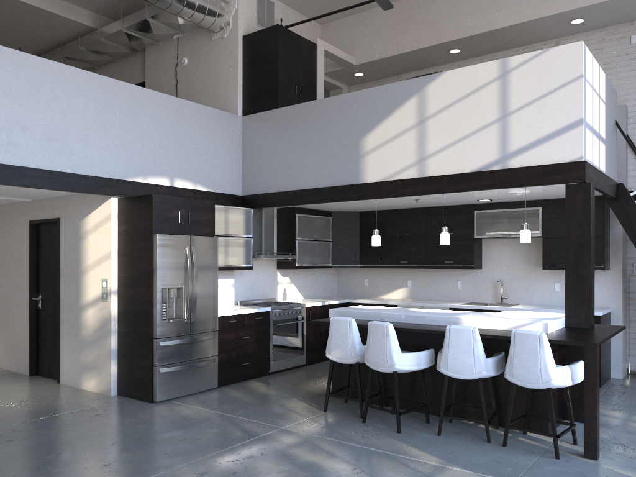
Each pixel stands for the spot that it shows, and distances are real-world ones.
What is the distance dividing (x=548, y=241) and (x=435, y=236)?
1.57 metres

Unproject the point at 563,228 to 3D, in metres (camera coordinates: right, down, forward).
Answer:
(3.12, -0.24, 7.00)

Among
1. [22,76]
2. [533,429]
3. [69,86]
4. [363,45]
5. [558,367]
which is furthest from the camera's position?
[363,45]

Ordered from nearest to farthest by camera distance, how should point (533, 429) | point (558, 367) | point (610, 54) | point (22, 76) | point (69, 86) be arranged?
point (558, 367) → point (533, 429) → point (22, 76) → point (69, 86) → point (610, 54)

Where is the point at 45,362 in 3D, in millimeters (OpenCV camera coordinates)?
(-3461, 1467, 6999)

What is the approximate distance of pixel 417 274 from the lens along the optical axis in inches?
338

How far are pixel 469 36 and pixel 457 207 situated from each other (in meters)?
2.39

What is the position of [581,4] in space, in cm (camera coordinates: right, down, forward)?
(326, -301, 683)

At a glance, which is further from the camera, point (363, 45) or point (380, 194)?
point (363, 45)

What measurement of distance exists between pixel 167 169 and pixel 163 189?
26 cm

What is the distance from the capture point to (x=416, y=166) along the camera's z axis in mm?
6060

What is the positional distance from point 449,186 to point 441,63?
12.4 ft

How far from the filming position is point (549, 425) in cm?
466

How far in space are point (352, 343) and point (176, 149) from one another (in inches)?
132

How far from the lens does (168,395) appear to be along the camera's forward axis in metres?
5.79

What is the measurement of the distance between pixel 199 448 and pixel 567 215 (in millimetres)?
3827

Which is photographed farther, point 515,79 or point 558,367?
point 515,79

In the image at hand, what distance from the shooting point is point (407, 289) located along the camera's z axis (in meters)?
8.67

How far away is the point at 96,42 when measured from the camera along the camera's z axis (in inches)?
344

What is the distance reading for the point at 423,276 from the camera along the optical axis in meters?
8.51

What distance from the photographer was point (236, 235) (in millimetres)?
7086

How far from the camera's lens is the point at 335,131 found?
6729 millimetres

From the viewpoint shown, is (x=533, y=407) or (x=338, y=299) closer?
(x=533, y=407)
